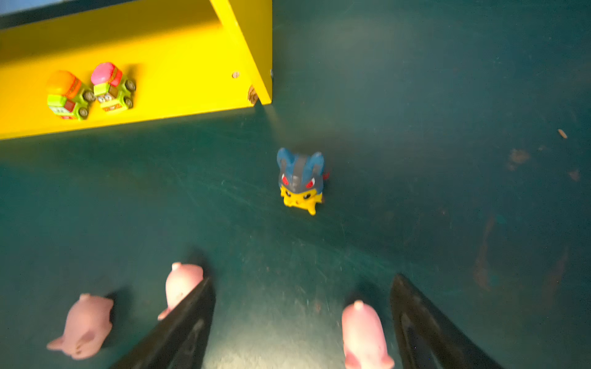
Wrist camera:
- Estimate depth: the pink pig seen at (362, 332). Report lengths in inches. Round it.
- 6 in
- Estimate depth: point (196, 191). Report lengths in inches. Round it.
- 9 in
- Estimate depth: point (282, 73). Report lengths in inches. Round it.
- 10 in
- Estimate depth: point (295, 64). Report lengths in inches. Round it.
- 10 in
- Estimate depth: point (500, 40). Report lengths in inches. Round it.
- 9 in
